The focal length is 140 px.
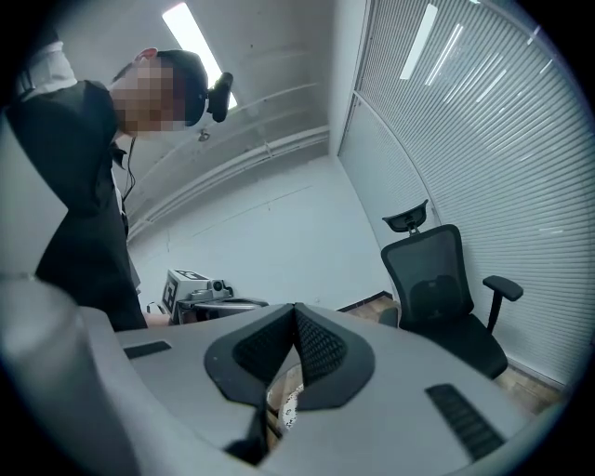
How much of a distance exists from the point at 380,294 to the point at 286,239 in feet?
5.893

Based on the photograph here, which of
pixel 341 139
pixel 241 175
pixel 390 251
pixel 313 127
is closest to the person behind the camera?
pixel 390 251

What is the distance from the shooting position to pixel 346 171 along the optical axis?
6.869 ft

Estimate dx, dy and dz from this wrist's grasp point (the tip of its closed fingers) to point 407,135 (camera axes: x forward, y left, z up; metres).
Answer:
(0.635, -0.814, 0.795)

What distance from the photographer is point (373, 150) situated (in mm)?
1223

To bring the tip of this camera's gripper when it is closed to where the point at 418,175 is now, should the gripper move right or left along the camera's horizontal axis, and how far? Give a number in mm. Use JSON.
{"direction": "right", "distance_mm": 916}

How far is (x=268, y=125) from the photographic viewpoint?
1896 millimetres

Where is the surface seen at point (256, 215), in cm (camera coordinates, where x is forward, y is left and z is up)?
(235.7, 72.3, 35.9)

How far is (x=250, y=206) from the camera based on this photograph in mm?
2381

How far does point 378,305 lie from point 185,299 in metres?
2.353

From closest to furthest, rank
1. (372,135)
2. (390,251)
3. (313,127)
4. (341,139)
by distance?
(390,251) < (372,135) < (341,139) < (313,127)

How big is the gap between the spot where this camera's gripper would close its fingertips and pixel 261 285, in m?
2.360

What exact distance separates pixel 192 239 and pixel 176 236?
0.563 metres

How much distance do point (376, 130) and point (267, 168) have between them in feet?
6.239

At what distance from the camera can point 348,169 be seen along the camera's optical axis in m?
1.998

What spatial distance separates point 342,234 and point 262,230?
131.0 cm

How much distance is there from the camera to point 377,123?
3.150 feet

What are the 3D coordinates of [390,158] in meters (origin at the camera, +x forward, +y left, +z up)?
(1.035, -0.835, 0.698)

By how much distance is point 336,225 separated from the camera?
2.170 m

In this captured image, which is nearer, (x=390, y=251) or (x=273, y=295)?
(x=390, y=251)

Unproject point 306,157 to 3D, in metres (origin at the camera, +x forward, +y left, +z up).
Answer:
(2.337, -0.150, 1.414)

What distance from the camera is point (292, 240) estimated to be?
7.369 feet

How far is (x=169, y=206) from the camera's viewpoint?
2.236 metres

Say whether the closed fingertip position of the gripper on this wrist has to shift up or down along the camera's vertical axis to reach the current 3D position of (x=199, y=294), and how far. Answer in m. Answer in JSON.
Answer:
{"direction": "down", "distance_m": 0.042}

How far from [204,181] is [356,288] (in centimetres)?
312.5

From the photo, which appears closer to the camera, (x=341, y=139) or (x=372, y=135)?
(x=372, y=135)

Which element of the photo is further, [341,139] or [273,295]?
[273,295]
